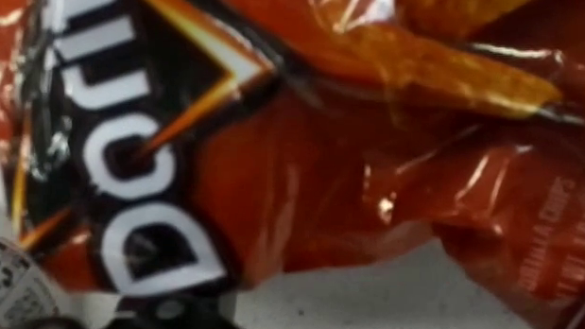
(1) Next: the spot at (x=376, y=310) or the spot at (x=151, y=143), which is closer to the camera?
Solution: the spot at (x=151, y=143)
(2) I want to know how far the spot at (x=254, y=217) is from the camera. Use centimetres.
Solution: 11.4 centimetres
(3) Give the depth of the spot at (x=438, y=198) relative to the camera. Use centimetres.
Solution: 11.6 centimetres
